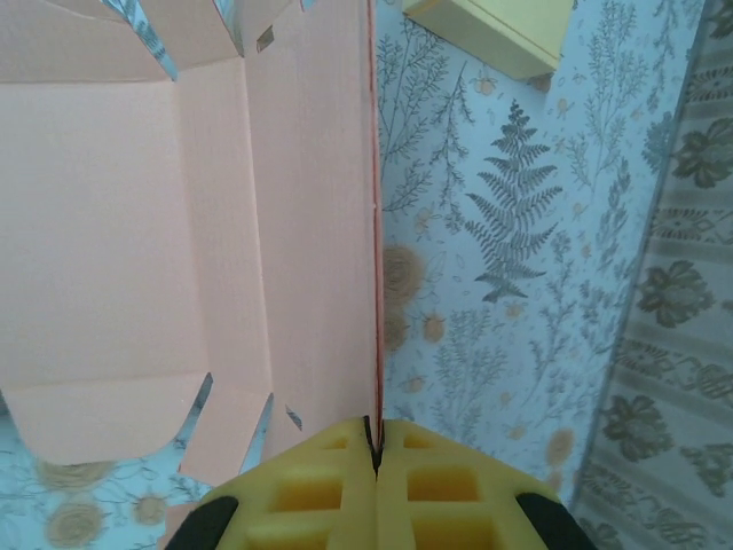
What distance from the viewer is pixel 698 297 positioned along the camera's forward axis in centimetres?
42.4

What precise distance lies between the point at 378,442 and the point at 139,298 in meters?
0.171

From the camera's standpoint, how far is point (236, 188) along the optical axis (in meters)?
0.203

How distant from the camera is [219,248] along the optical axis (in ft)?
0.683

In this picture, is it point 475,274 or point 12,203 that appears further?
point 475,274

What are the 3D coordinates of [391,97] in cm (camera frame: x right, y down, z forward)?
(1.4, -11.7, 29.5)

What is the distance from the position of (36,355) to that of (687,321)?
51.3cm

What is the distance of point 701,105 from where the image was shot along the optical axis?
1.468 feet

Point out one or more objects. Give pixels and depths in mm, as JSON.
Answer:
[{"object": "box", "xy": [172, 218], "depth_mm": 206}]

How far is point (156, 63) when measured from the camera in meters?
0.192

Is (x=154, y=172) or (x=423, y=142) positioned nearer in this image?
(x=154, y=172)

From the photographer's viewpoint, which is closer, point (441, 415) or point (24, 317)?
point (24, 317)

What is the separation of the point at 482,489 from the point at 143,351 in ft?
0.633

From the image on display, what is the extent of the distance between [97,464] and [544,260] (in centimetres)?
35.5

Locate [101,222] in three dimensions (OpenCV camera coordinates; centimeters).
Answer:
(-12.0, -2.3, 19.9)

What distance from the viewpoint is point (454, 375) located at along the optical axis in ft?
1.186

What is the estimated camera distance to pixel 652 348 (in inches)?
17.81

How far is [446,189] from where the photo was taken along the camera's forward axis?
0.327 metres
